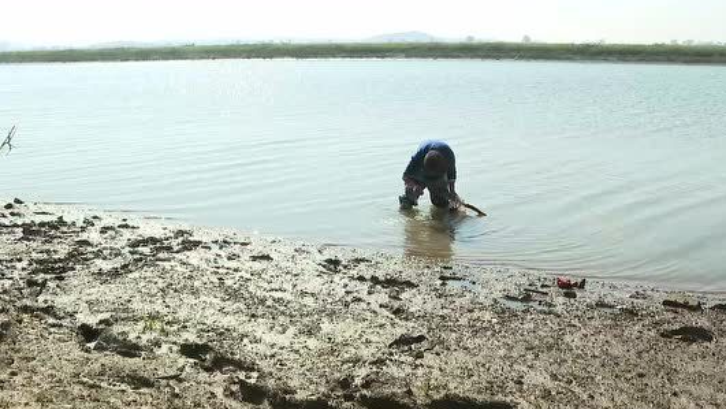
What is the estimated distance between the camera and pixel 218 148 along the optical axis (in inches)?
675

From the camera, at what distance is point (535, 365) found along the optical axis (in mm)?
5375

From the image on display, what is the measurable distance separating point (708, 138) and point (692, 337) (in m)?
13.9

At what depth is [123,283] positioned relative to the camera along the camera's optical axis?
7.03 metres

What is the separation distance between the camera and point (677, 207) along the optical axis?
11.3 m

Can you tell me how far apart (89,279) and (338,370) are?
302cm

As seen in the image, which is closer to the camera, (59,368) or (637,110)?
(59,368)

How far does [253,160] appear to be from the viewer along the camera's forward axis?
15.5 metres

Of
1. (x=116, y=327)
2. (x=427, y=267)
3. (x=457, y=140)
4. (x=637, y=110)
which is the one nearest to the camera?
(x=116, y=327)

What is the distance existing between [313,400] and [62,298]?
2905 millimetres

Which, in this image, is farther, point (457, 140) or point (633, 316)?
point (457, 140)

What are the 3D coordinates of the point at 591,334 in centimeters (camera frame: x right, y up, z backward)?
(173, -99, -607)

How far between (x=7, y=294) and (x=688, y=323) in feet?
18.1

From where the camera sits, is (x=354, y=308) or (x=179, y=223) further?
(x=179, y=223)

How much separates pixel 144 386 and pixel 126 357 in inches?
20.8

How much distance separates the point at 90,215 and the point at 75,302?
422cm

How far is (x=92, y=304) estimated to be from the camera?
6.40 metres

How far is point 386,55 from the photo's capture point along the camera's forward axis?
250 ft

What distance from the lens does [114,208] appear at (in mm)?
11143

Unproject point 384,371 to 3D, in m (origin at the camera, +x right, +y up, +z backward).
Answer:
(0.14, -1.08, -5.17)

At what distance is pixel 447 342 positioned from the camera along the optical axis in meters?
5.80

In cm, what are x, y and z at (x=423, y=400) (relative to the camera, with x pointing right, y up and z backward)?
(36, -116, -473)

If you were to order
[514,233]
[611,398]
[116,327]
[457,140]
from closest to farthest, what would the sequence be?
1. [611,398]
2. [116,327]
3. [514,233]
4. [457,140]
